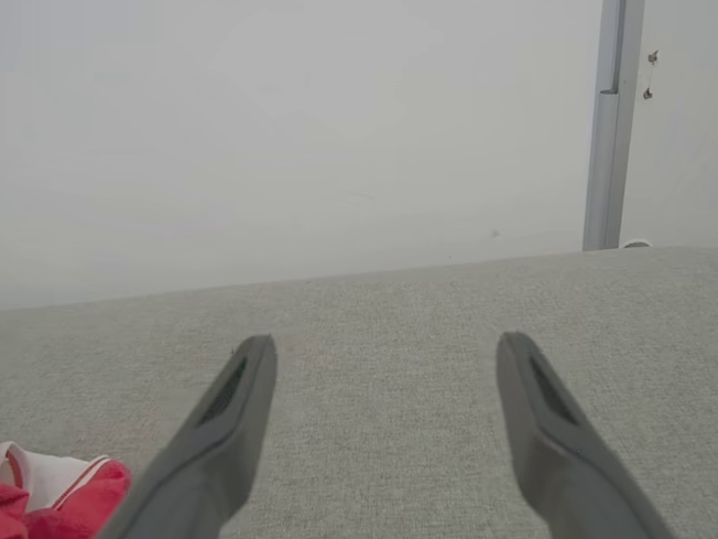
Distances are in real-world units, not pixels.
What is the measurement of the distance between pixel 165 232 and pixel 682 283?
500 mm

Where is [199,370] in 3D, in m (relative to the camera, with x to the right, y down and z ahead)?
(-0.099, 0.063, 0.347)

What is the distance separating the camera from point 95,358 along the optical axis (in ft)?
1.23

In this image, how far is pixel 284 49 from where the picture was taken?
536 mm

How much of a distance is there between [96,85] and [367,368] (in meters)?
0.41

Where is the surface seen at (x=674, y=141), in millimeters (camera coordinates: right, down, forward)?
(377, -152, 639)

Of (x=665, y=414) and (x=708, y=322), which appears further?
(x=708, y=322)

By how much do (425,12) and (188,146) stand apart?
0.27m

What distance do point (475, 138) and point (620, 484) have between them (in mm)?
544

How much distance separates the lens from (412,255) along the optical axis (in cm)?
63.6

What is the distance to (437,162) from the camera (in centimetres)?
59.0

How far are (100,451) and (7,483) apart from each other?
0.07 metres

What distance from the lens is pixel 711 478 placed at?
239mm

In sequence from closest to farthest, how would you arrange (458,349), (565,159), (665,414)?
(665,414), (458,349), (565,159)

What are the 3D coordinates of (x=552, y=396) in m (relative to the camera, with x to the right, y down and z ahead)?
(0.031, 0.021, 0.089)

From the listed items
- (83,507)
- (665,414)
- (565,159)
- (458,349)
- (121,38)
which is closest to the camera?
(83,507)

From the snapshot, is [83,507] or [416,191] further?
[416,191]

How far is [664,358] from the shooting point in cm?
31.4

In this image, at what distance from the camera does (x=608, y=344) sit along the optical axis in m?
0.33

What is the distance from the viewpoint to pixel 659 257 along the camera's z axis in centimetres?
43.7

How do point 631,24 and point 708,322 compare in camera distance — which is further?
point 631,24

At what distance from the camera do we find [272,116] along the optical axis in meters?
0.56

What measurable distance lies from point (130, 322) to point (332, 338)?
165 millimetres
